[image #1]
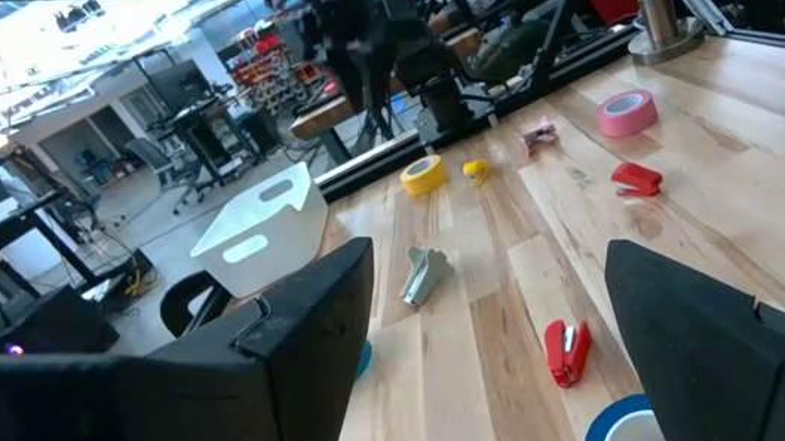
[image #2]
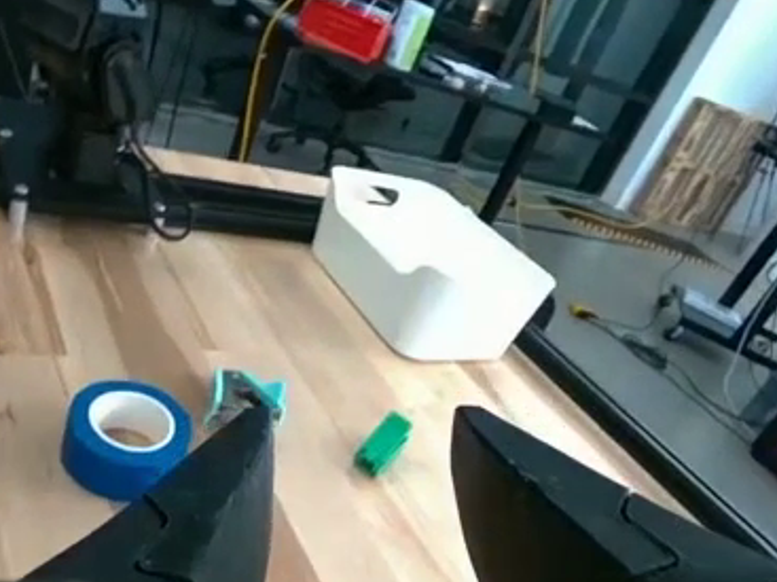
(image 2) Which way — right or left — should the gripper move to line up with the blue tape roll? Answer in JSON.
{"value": "left"}
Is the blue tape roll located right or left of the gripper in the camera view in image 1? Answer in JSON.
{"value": "right"}
